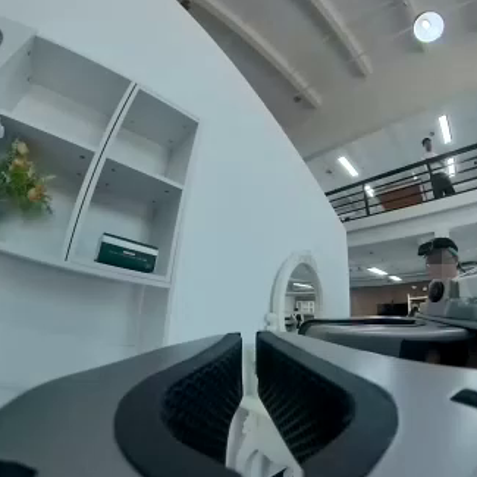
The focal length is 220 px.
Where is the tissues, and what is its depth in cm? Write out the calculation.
Position in the image: (126, 253)
Opposite edges: (98, 247), (156, 260)
Apparent size = sqrt((156 - 98)**2 + (260 - 247)**2) = 59 px
Real size ~ 15.9 cm
Depth = focal length * real size / apparent size = 220 * 15.9 / 59 = 59.3 cm
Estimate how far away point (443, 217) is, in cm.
304.8
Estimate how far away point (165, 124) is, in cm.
82.9
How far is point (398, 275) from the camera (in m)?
5.888
